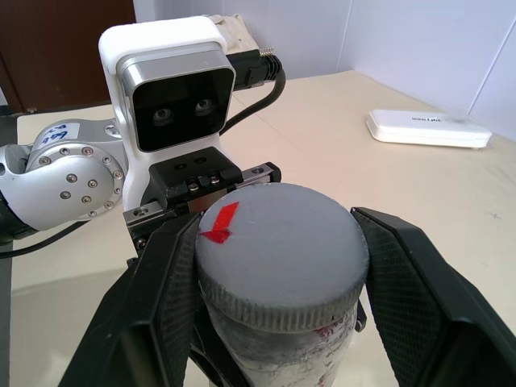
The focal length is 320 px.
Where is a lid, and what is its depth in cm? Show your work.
Position in the image: (278, 249)
Edges: (196, 257), (368, 257)
Span in the image = 368 - 196 = 172 px
Real span ≈ 4.5 cm
Depth = focal length × real span / span in the image = 320 × 4.5 / 172 = 8.4 cm
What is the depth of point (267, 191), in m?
0.104
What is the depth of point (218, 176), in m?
0.147
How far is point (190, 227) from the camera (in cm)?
8.5
